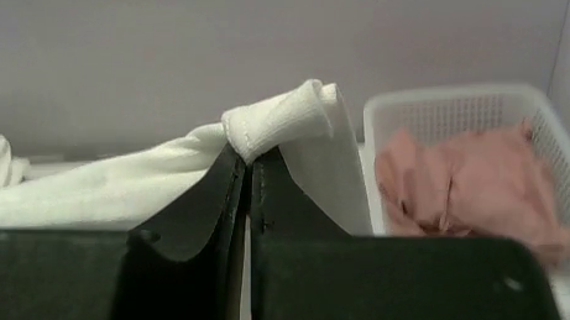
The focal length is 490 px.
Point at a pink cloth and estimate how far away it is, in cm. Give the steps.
Location: (481, 182)
Edge pixels: (385, 204), (554, 192)
Size in the image = sqrt((554 - 385)**2 + (204 - 192)**2) = 169 px
Actual size ~ 21.6 cm
Distance = focal length * actual size / size in the image = 490 * 21.6 / 169 = 62.6 cm
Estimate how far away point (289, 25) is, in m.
0.728
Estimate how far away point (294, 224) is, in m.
0.080
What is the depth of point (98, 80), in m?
0.834
